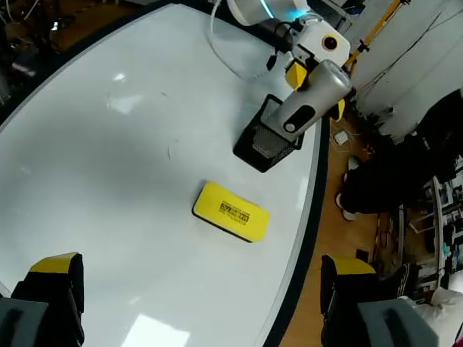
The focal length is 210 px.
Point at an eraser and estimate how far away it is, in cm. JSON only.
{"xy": [229, 211], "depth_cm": 29.3}
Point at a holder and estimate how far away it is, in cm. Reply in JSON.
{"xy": [266, 137], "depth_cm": 29.6}
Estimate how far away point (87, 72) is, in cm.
35.8
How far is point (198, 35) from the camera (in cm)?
50.5
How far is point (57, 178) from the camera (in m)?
0.26
